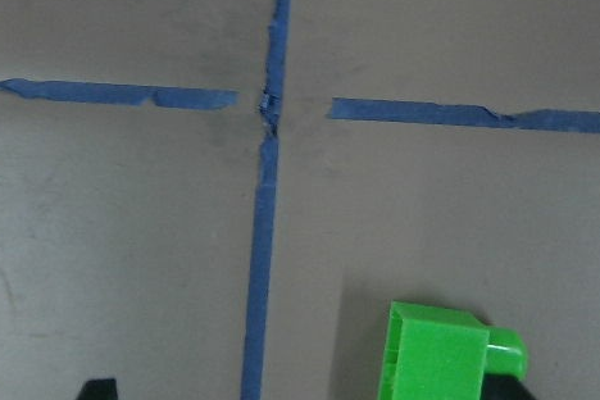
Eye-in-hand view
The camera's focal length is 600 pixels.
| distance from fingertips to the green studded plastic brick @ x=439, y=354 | 119 mm. |
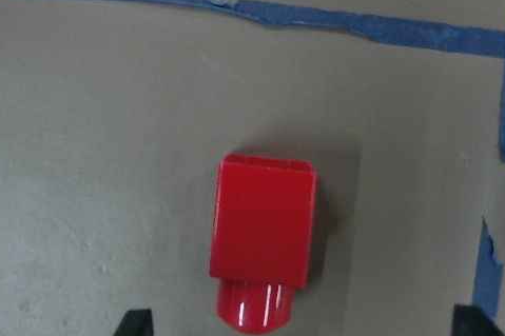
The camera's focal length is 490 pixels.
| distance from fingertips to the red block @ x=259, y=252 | 27 mm. |
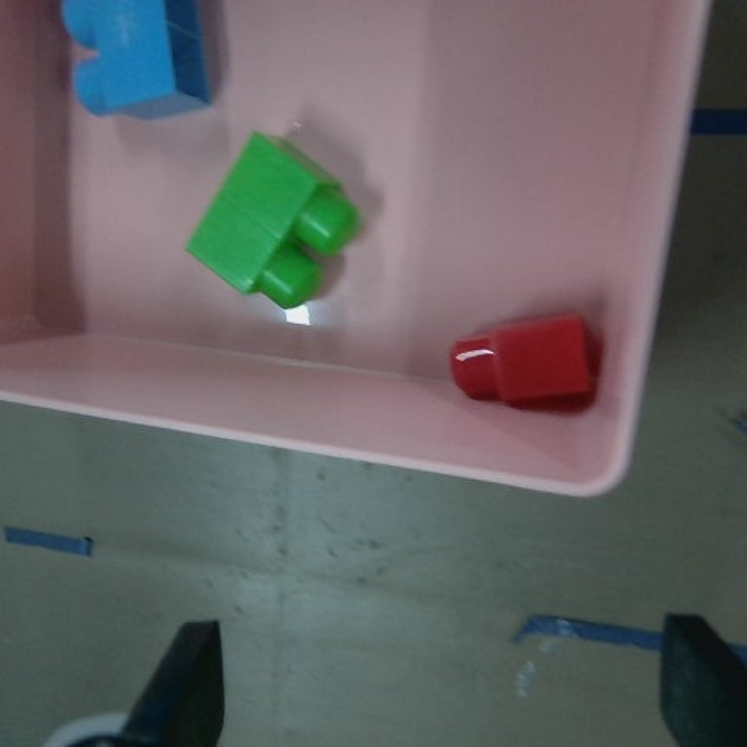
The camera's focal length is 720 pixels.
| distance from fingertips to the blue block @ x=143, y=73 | 285 mm. |
